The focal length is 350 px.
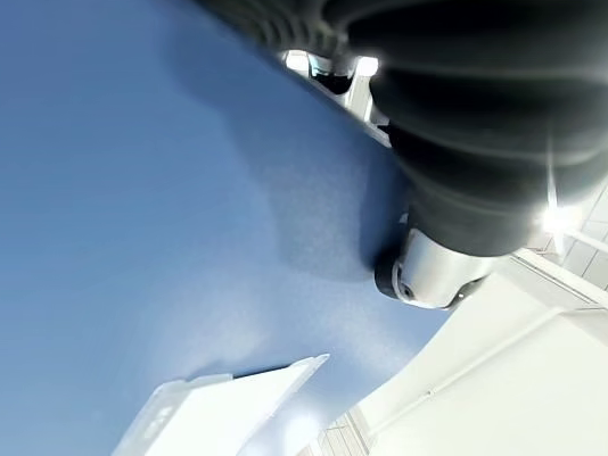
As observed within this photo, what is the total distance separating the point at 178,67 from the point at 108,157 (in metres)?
0.02

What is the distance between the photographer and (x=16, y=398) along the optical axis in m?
0.10

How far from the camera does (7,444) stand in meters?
0.10

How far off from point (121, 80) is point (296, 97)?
0.112 feet

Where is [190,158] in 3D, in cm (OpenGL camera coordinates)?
(-2.4, 1.5, -7.7)

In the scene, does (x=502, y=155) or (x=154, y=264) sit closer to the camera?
(x=502, y=155)

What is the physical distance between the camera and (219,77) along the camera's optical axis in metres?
0.07

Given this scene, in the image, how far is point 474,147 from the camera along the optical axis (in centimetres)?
6.6

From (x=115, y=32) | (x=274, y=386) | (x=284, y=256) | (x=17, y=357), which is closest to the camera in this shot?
(x=115, y=32)

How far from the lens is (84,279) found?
0.269ft

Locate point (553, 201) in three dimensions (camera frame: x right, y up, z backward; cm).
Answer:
(4.2, 0.4, -6.2)

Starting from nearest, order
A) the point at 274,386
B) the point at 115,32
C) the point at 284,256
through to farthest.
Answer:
1. the point at 115,32
2. the point at 284,256
3. the point at 274,386

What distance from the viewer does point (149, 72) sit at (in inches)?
2.53

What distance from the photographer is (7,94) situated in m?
0.05

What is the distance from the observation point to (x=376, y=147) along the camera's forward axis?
0.10m

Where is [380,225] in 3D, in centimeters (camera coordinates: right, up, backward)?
(2.6, 0.1, -11.9)

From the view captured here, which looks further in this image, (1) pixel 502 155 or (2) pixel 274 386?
(2) pixel 274 386

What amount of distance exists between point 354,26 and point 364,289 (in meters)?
0.09

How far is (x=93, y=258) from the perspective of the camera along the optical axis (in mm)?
80

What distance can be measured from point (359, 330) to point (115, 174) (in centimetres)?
11.6

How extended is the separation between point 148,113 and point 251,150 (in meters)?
0.02

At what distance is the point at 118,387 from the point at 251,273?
0.06 metres

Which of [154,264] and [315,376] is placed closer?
[154,264]
